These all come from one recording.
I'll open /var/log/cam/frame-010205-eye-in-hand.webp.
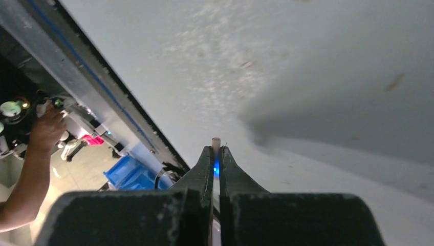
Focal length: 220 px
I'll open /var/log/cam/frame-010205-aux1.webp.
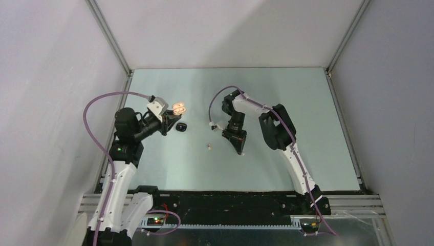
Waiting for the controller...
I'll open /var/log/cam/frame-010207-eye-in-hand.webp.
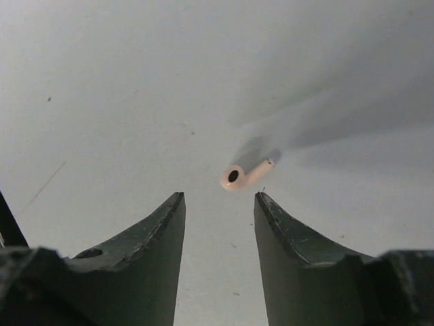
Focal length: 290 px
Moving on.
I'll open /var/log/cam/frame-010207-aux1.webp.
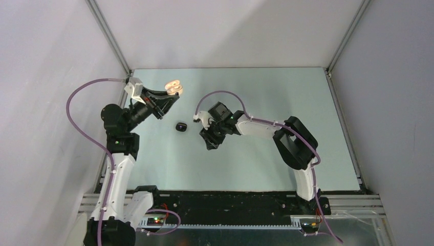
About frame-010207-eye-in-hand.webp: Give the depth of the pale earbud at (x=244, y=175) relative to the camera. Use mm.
Roughly 173 mm.

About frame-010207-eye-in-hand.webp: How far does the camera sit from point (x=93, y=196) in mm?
I'd say 209 mm.

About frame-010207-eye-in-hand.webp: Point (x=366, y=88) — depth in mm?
I'd say 146 mm.

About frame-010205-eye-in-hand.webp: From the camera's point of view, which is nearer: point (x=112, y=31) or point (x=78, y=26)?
Point (x=112, y=31) is in front.

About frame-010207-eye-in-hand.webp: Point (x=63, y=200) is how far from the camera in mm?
Somewhere near 218 mm.

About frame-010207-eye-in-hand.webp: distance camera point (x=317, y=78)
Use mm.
It's roughly 151 mm from the lens.

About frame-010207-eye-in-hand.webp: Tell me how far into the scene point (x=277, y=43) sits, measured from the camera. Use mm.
The depth is 153 mm.

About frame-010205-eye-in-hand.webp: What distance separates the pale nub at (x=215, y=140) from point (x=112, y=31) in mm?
Roughly 118 mm.

